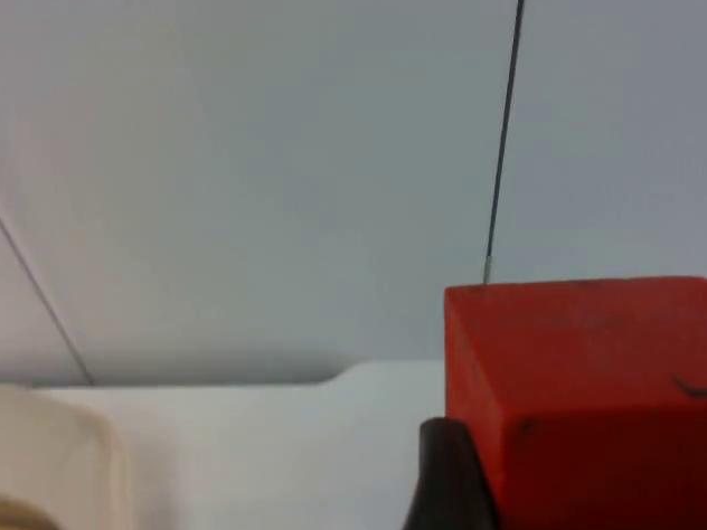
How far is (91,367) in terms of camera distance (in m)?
0.701

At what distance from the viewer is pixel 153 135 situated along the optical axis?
1.615 feet

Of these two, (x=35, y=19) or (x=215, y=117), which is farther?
(x=215, y=117)

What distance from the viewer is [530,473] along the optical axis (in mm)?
86

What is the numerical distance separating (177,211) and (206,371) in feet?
0.719

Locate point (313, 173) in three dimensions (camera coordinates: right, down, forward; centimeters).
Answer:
(-3.0, -6.9, 51.4)

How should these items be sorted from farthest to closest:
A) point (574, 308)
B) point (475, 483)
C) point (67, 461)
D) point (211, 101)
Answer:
point (211, 101) > point (67, 461) > point (574, 308) > point (475, 483)

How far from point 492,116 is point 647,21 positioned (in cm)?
10.7

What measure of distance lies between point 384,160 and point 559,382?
423 mm

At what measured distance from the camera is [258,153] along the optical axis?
1.644 feet

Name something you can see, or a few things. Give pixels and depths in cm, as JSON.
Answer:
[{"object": "box", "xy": [58, 455], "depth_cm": 39.7}, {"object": "red cube-shaped block", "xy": [584, 398], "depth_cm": 8.5}]

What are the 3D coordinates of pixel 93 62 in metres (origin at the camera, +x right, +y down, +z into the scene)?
(-0.169, -0.132, 0.450)

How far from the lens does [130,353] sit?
0.682 meters

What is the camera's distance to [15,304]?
63.0 centimetres

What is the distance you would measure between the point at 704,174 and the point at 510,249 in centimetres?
15.0

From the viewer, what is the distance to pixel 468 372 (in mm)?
106

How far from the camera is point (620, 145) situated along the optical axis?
1.602 feet

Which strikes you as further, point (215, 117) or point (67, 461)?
point (215, 117)
